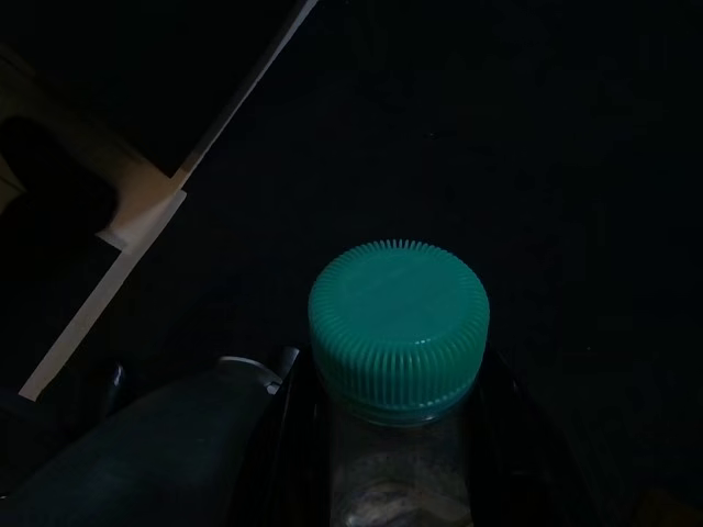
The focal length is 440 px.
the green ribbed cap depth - 7.0cm
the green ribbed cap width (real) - 2.8cm
